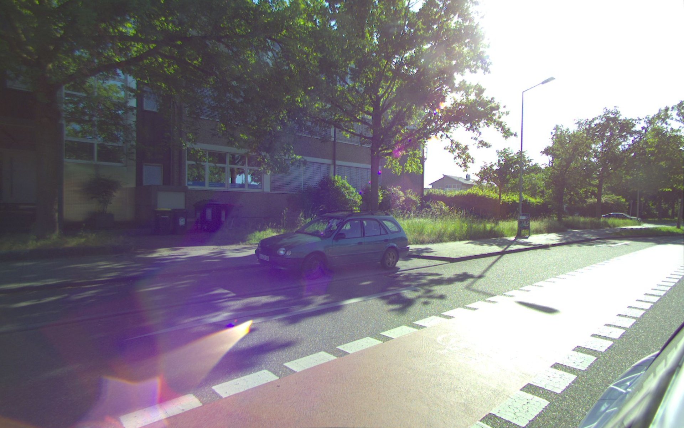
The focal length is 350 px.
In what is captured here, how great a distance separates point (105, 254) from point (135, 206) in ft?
30.3

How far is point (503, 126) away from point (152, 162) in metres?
17.5

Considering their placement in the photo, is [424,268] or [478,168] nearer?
[424,268]

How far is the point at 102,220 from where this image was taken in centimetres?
1437

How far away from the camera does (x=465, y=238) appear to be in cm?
1677

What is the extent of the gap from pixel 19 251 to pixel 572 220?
117 feet

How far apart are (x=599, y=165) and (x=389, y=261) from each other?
38.3 meters

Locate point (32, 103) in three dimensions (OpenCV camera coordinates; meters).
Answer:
(-7.55, -2.53, 8.77)

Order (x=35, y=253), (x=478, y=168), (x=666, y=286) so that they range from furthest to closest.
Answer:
(x=478, y=168)
(x=35, y=253)
(x=666, y=286)

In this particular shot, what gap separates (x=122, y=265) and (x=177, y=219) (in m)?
7.19

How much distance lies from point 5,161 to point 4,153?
1.02 feet

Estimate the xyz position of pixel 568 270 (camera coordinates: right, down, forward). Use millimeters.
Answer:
(5912, 1493, 9071)

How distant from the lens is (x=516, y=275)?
836 centimetres

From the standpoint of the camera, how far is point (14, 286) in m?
5.94

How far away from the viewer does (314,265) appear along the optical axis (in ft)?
25.4

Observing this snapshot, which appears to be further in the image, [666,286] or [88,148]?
[88,148]

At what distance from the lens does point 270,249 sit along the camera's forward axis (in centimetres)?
775

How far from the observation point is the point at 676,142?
96.3 feet

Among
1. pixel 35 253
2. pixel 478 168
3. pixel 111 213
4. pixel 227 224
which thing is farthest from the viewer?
pixel 478 168

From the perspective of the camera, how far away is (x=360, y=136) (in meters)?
17.2

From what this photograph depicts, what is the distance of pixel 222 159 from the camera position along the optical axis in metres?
24.8

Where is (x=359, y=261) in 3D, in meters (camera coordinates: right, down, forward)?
(0.56, 1.22, 8.70)

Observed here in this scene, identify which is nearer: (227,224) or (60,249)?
(60,249)
